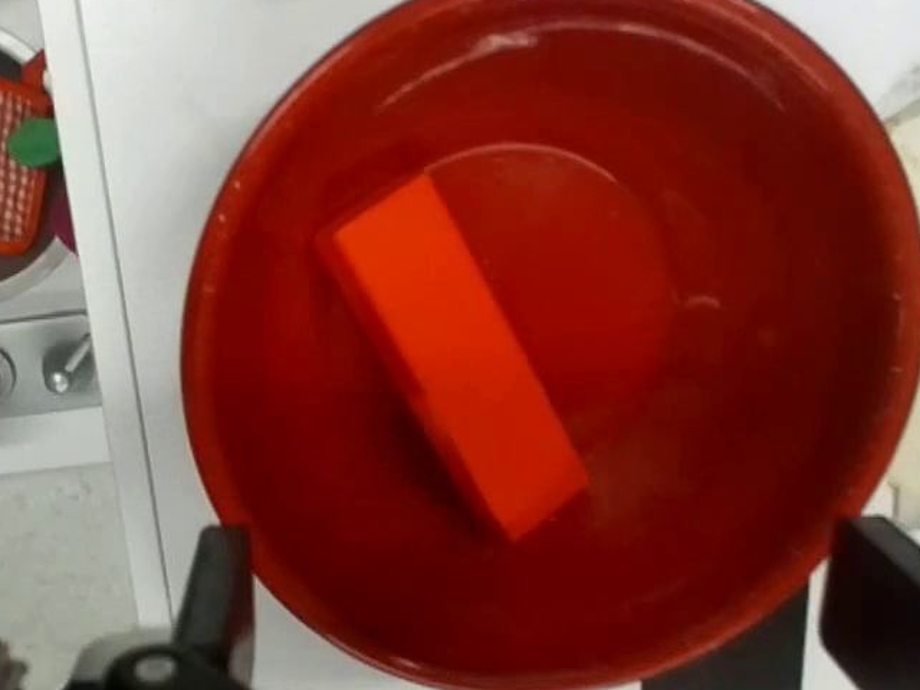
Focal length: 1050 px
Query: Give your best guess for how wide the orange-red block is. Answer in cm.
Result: 2.9
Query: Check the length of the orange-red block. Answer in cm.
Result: 8.5
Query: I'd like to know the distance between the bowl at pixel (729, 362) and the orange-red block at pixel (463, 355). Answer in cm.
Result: 6.5
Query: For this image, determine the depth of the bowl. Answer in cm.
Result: 25.2
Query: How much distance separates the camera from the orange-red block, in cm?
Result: 24.2
